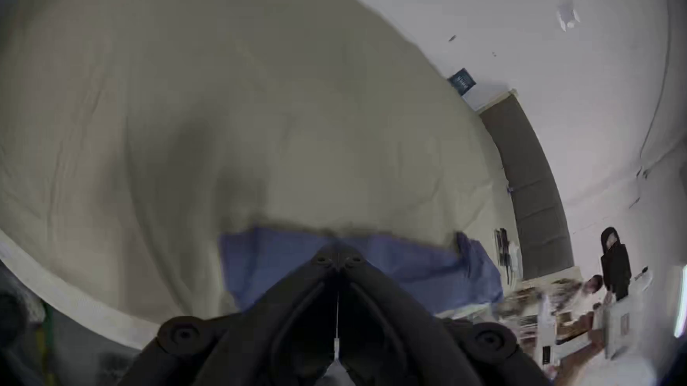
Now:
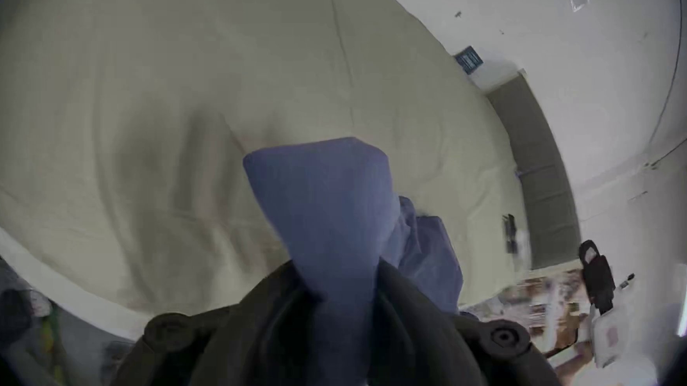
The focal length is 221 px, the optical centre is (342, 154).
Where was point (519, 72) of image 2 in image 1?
[510, 91]
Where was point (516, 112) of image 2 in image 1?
[506, 131]
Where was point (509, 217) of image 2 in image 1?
[502, 231]
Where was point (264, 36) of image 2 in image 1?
[282, 60]
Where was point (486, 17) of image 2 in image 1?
[479, 40]
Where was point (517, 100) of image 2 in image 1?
[508, 119]
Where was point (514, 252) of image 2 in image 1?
[507, 264]
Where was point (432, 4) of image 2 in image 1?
[428, 27]
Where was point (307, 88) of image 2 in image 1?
[324, 113]
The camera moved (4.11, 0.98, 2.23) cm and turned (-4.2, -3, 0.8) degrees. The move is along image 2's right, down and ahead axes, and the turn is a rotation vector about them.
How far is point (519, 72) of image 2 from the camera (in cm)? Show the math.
Same point in image 1: (510, 91)
Lens distortion: too large to triangulate
Depth ~ 108.6 cm
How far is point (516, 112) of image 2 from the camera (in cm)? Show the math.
Same point in image 1: (506, 131)
Lens distortion: too large to triangulate
Depth ~ 103.5 cm
